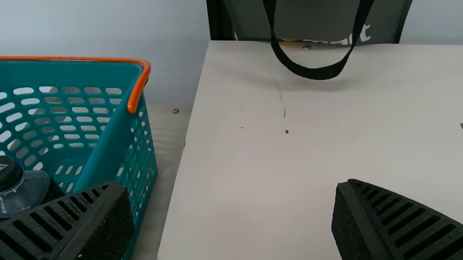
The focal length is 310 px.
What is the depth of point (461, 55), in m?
0.515
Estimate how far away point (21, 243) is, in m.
0.080
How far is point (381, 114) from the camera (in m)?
0.423
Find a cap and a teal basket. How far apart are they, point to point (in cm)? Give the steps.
Cap: at (10, 172), depth: about 33.1 cm
Teal basket: at (73, 122), depth: about 51.1 cm
Offset in the image plane: about 8.4 cm
Depth offset = 51.1 - 33.1 = 18.0 cm
Total distance = sqrt(offset in the image plane^2 + depth offset^2) = sqrt(8.4^2 + 18.0^2) = 19.9 cm
